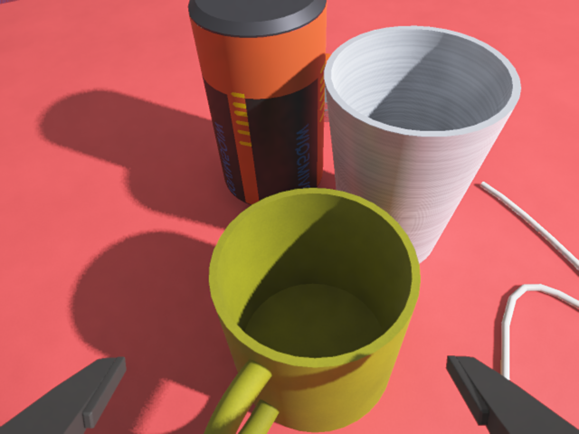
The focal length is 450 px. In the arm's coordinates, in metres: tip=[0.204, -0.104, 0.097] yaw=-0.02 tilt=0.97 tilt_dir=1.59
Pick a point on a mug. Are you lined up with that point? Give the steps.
Mug: at (310, 306)
Spot straight below the gripper: below the picture
Error right in the picture ~ 0.008 m
Error up in the picture ~ 0.066 m
Picture right, in the arm's axes = (cos(yaw), sin(yaw)) = (cos(-0.02), sin(-0.02)) = (1.000, -0.020)
Picture up, in the arm's axes = (-sin(yaw), cos(yaw)) = (0.020, 1.000)
Move = error right * picture right + error up * picture up = 0.008 * (1.000, -0.020) + 0.066 * (0.020, 1.000) = (0.009, 0.066) m
New position = tip + move = (0.204, -0.104) + (0.009, 0.066) = (0.213, -0.038) m
Length of the move = sqrt(0.009**2 + 0.066**2) = 0.067 m
Lined up (within 0.02 m)? 0.067 >= 0.02, so no
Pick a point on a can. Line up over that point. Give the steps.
Can: at (264, 90)
Spot straight below the gripper: below the picture
Error right in the picture ~ -0.012 m
Error up in the picture ~ 0.136 m
Picture right, in the arm's axes = (cos(yaw), sin(yaw)) = (cos(-0.02), sin(-0.02)) = (1.000, -0.020)
Picture up, in the arm's axes = (-sin(yaw), cos(yaw)) = (0.020, 1.000)
Move = error right * picture right + error up * picture up = -0.012 * (1.000, -0.020) + 0.136 * (0.020, 1.000) = (-0.009, 0.136) m
New position = tip + move = (0.204, -0.104) + (-0.009, 0.136) = (0.195, 0.032) m
Length of the move = sqrt((-0.009)**2 + 0.136**2) = 0.136 m
Lined up already (within 0.02 m)? 0.136 >= 0.02, so no
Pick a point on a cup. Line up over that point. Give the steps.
Cup: at (419, 99)
Spot straight below the gripper: below the picture
Error right in the picture ~ 0.067 m
Error up in the picture ~ 0.148 m
Picture right, in the arm's axes = (cos(yaw), sin(yaw)) = (cos(-0.02), sin(-0.02)) = (1.000, -0.020)
Picture up, in the arm's axes = (-sin(yaw), cos(yaw)) = (0.020, 1.000)
Move = error right * picture right + error up * picture up = 0.067 * (1.000, -0.020) + 0.148 * (0.020, 1.000) = (0.070, 0.147) m
New position = tip + move = (0.204, -0.104) + (0.070, 0.147) = (0.274, 0.043) m
Length of the move = sqrt(0.070**2 + 0.147**2) = 0.163 m
Lined up already (within 0.02 m)? 0.163 >= 0.02, so no
